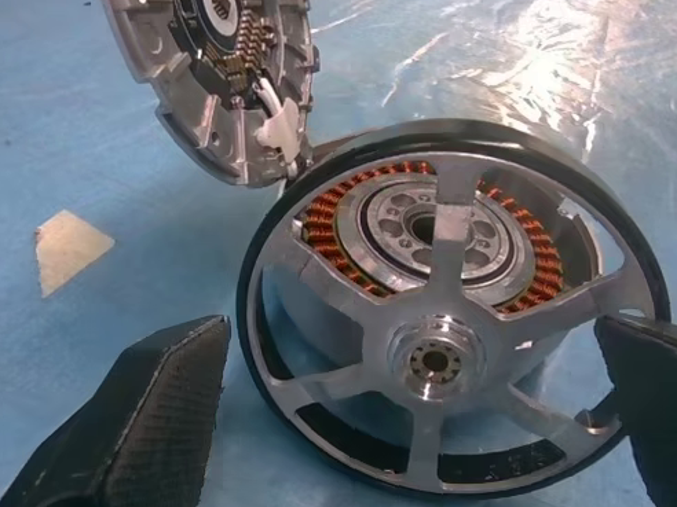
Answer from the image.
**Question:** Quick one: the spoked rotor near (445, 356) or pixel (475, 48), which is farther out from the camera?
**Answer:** Pixel (475, 48), by depth.

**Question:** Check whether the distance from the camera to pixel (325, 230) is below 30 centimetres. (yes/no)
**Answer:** Yes.

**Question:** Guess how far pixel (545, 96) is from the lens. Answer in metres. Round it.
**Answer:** It's roughly 0.32 metres from the lens.

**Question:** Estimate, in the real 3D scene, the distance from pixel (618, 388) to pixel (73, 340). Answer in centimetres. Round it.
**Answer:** The distance is about 13 centimetres.

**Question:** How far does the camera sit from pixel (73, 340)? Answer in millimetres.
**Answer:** Pixel (73, 340) sits about 147 millimetres away.

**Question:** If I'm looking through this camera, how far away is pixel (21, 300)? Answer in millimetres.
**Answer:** Maybe 154 millimetres.

